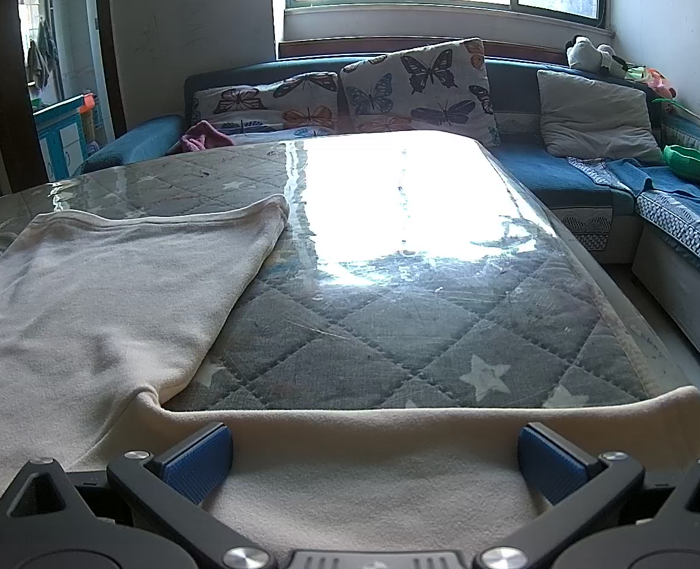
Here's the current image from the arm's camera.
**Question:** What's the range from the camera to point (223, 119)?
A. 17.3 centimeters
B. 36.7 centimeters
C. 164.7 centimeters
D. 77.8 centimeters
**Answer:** C

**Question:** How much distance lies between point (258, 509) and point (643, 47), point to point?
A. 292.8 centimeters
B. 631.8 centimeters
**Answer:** A

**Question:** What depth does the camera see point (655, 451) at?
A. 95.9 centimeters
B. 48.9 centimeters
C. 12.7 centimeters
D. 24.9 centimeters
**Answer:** C

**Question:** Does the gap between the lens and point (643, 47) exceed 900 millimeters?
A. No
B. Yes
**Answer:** B

